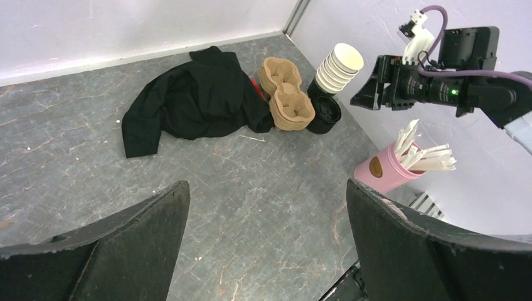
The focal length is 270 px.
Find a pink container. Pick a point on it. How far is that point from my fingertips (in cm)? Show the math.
Where the fingertips would meet: at (266, 185), depth ≈ 14.9 cm
Pink container: at (381, 172), depth ≈ 68.6 cm
Ahead = object depth - fingertip depth = 68.6 - 14.9 = 53.7 cm
Right of the fingertips ≈ 28.4 cm
Down from the fingertips ≈ 3.6 cm
Straight-line distance = sqrt(ahead^2 + right^2 + down^2) = sqrt(53.7^2 + 28.4^2 + 3.6^2) = 60.9 cm
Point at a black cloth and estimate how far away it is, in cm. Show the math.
Location: (200, 100)
Opposite edges: (128, 111), (253, 86)
Size in pixels = sqrt((253 - 128)^2 + (111 - 86)^2) = 127 px
True size ≈ 30.2 cm
Depth = focal length * true size / size in pixels = 270 * 30.2 / 127 = 64.2 cm
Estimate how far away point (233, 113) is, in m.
0.645
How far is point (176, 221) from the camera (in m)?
0.127
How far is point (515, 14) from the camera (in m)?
0.557
